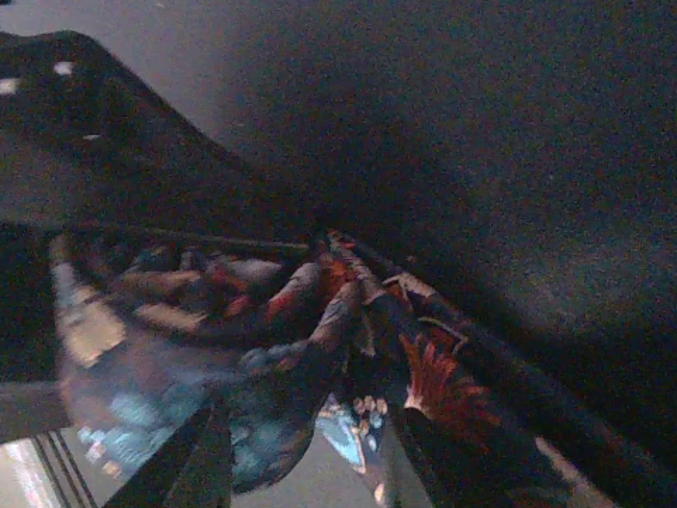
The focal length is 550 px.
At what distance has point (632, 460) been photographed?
0.283ft

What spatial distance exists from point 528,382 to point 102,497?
6.9 cm

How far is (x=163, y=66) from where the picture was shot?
159 millimetres

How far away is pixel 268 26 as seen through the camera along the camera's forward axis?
125 mm

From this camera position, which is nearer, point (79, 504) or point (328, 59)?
point (328, 59)

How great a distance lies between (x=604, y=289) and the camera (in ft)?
0.28

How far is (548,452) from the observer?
90 millimetres

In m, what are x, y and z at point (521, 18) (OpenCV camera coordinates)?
(0.028, -0.036, 0.086)

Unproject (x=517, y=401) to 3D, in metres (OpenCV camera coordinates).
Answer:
(0.031, 0.025, 0.098)

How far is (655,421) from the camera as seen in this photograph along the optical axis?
0.278 feet

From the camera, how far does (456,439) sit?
0.253 feet

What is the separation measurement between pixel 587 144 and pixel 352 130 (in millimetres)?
46

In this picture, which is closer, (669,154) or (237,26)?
(669,154)

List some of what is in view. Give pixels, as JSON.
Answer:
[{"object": "tie", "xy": [270, 328]}]

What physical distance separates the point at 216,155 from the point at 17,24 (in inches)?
7.48

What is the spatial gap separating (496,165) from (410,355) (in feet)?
0.13

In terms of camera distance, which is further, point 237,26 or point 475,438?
point 237,26

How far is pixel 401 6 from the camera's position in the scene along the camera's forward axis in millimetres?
100
